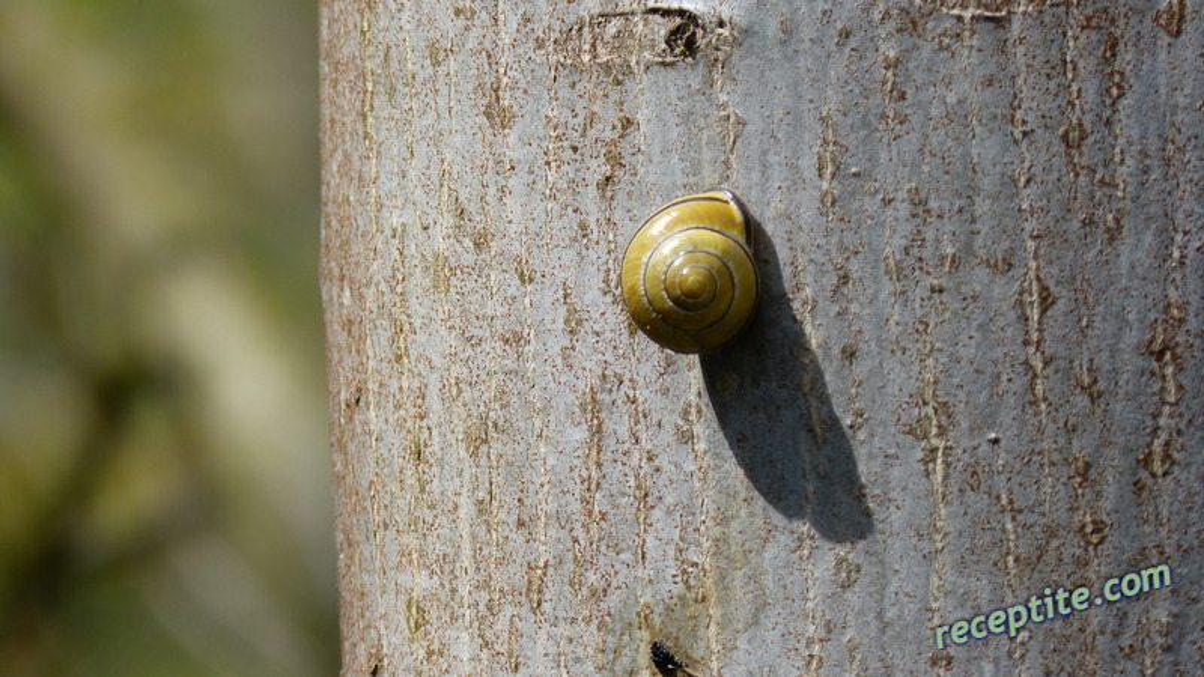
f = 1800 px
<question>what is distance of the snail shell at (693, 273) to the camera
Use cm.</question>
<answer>23.6 cm</answer>
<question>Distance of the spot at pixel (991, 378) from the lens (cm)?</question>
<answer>23.3 cm</answer>
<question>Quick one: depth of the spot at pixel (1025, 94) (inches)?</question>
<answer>9.1 in</answer>
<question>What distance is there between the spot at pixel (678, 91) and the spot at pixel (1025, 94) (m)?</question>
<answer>0.045 m</answer>
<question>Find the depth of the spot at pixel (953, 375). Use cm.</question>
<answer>23.3 cm</answer>
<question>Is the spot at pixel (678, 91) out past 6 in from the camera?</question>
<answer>Yes</answer>
